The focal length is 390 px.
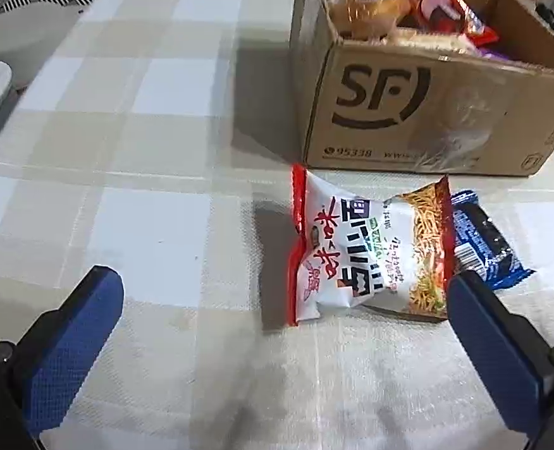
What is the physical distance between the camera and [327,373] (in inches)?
9.18

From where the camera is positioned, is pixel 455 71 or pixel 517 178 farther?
pixel 517 178

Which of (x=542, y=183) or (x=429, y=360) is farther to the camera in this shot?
(x=542, y=183)

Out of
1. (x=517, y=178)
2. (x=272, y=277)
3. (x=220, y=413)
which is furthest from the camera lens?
(x=517, y=178)

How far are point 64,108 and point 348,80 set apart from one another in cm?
27.2

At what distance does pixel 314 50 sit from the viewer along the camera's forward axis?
0.259 metres

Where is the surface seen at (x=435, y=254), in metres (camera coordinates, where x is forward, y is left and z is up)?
(0.232, -0.099, -0.021)

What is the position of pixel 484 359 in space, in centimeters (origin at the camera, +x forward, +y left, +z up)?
(8.6, -5.2, -3.7)

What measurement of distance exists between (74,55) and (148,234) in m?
0.263

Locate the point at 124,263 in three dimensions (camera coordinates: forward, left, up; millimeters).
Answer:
(254, 105, -29)

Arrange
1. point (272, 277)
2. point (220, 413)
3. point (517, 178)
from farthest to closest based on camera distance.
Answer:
point (517, 178), point (272, 277), point (220, 413)

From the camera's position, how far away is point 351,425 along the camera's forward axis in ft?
0.705

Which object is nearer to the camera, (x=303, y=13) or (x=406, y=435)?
(x=406, y=435)

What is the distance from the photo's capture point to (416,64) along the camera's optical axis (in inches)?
8.66

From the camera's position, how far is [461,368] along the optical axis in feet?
0.789

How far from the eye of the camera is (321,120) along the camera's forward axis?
0.266m

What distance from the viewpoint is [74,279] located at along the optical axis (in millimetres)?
242

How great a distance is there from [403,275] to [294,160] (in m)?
0.140

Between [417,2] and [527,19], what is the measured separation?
4.78 inches

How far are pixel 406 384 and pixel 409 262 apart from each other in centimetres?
8.4

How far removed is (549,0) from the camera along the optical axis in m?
1.871

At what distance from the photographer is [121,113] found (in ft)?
1.081

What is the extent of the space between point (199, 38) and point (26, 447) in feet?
1.445
